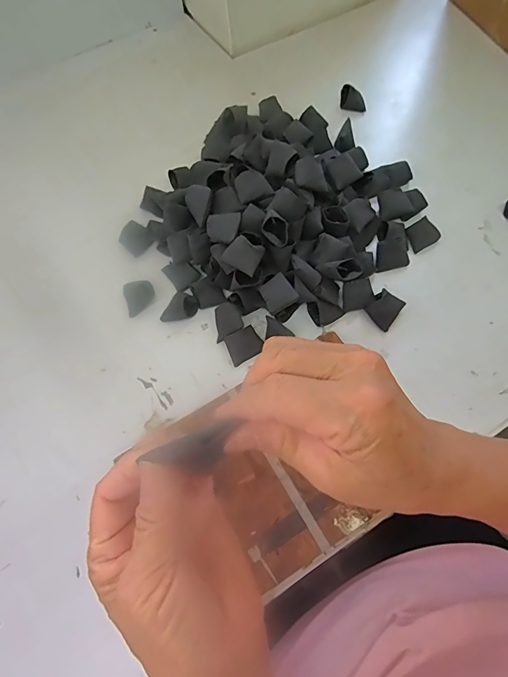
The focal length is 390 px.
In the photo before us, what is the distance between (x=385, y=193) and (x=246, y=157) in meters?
0.189

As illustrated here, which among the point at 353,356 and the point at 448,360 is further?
the point at 448,360

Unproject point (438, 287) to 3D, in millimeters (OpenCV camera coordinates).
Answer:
(226, -62, 478)

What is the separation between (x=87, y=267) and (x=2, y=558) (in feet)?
1.107

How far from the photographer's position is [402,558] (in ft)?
1.207

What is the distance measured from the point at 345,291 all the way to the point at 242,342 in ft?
0.445

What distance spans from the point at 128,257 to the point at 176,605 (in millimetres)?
433

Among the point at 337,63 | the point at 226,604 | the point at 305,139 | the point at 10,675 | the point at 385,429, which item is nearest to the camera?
the point at 385,429

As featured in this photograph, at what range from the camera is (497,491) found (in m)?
0.196

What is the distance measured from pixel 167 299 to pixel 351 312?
223 millimetres

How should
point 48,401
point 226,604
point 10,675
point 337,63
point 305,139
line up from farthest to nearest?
point 337,63 → point 305,139 → point 48,401 → point 10,675 → point 226,604

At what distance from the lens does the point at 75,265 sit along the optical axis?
520mm

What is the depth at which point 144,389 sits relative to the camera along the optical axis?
440mm

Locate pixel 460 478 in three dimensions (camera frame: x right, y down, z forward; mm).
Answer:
(99, 67, 186)

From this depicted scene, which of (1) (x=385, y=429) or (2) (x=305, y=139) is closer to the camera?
(1) (x=385, y=429)

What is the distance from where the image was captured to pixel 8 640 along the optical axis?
0.348 m

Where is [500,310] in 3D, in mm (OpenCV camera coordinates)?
(292, -34, 464)

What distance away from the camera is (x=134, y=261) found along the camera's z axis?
0.508 metres

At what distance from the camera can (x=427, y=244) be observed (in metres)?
0.499

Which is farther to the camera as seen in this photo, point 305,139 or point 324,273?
point 305,139

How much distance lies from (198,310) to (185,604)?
1.112 ft

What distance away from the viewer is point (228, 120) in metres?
0.562

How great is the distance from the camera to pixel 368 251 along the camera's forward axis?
493 mm
